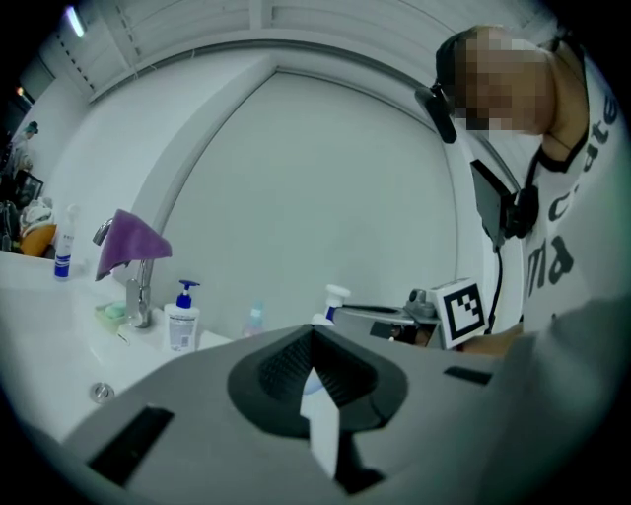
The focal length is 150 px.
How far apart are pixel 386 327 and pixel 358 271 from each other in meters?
0.45

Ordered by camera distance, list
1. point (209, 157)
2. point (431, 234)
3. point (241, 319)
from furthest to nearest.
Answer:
point (431, 234), point (209, 157), point (241, 319)

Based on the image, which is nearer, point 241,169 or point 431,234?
point 241,169

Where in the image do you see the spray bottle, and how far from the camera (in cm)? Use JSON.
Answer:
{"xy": [334, 296], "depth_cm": 19.9}

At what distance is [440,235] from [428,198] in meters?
0.23

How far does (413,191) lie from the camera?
72.0 centimetres

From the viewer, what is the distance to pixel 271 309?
51.5 centimetres

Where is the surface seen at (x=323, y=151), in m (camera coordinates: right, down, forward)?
(0.047, -0.508, 0.652)

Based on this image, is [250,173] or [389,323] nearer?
[389,323]

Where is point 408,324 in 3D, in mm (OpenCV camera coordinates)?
(117, 89, 155)

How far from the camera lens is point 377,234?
636 millimetres

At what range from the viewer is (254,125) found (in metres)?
0.61

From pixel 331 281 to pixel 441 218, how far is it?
79.7cm

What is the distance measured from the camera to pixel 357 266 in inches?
23.58

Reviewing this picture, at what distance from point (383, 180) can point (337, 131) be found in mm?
381

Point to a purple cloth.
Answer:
(131, 242)

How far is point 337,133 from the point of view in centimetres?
68.8

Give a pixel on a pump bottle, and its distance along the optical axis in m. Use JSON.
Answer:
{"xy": [181, 317], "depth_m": 0.222}

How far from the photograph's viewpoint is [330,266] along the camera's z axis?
0.58 meters

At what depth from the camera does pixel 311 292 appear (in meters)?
0.55
